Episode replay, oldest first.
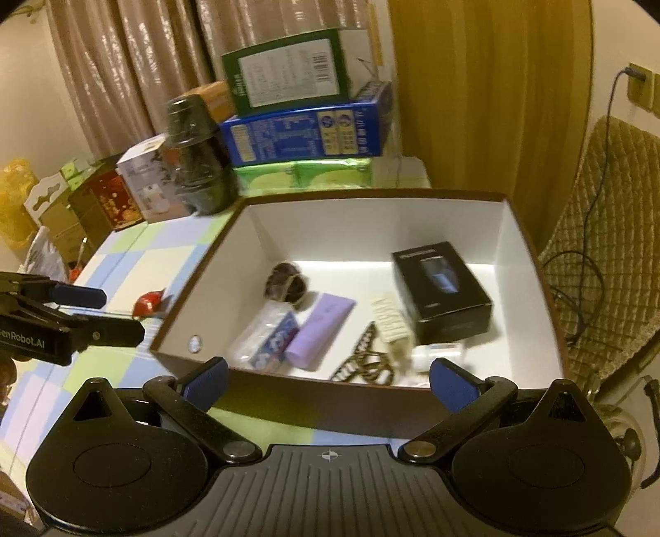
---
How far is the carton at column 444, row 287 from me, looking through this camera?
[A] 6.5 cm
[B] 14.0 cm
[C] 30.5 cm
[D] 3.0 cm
C
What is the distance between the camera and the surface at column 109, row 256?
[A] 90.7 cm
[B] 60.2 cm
B
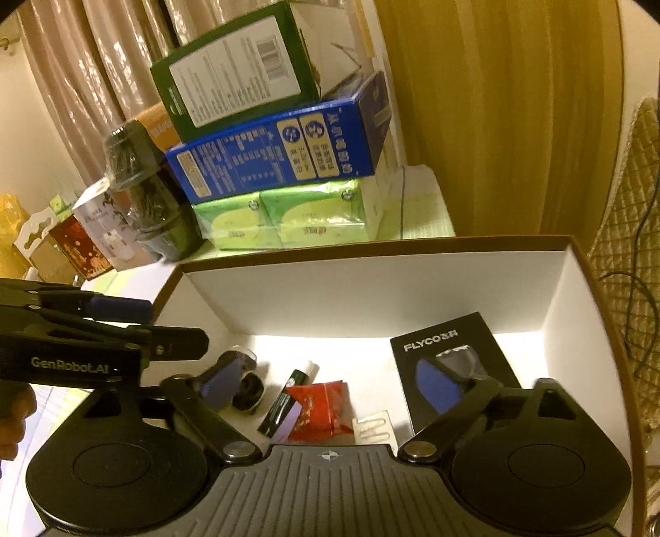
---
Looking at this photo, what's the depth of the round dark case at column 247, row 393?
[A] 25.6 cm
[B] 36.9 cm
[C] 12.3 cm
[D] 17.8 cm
A
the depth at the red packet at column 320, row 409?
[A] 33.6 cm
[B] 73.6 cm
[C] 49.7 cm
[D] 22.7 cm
D
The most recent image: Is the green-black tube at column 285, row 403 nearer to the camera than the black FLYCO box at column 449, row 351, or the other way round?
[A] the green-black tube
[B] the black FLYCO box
B
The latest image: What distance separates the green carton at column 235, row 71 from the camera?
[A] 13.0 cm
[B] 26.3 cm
B
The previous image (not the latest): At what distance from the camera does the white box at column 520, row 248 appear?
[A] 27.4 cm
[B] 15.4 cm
A
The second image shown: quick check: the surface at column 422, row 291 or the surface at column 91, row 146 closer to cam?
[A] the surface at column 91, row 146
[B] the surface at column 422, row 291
B
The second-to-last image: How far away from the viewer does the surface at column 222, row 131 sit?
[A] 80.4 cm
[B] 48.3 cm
B
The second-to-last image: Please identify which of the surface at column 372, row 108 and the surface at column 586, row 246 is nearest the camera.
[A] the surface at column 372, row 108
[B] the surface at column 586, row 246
A
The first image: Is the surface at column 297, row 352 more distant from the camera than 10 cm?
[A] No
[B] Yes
B
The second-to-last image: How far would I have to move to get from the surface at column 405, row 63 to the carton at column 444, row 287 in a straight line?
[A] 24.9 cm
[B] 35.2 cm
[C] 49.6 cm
C
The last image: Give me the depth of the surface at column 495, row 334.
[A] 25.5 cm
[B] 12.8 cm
A
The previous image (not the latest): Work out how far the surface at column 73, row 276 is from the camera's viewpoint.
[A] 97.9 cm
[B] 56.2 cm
A
